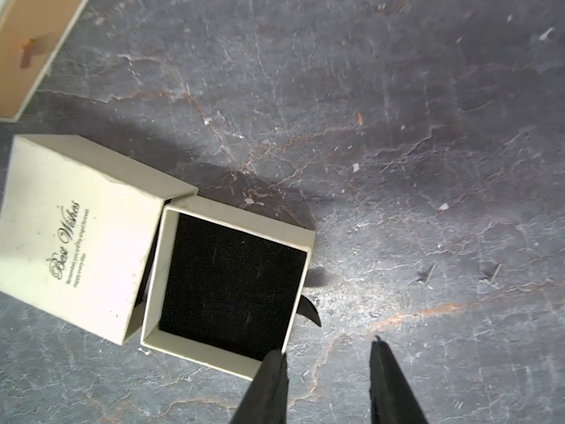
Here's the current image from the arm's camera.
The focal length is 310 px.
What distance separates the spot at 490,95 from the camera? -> 15 centimetres from the camera.
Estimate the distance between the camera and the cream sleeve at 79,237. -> Looks like 17 centimetres.
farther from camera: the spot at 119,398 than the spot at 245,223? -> Yes
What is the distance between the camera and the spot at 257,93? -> Roughly 17 centimetres.
